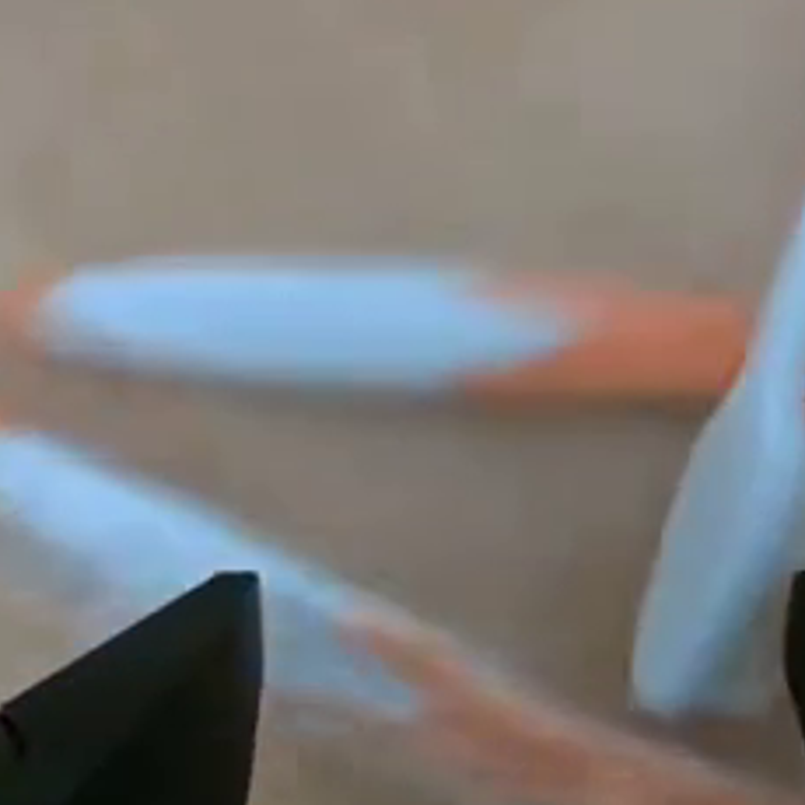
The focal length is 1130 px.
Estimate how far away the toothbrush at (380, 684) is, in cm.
11.3
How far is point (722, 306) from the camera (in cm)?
11.3
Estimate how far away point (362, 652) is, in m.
0.117
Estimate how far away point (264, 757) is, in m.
0.118
